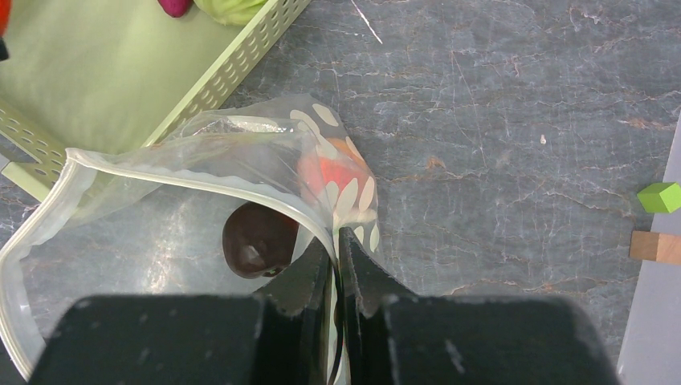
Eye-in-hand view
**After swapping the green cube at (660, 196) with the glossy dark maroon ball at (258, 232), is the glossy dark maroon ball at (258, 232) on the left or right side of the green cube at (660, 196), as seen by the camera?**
Right

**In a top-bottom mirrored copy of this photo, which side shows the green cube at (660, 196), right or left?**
Right

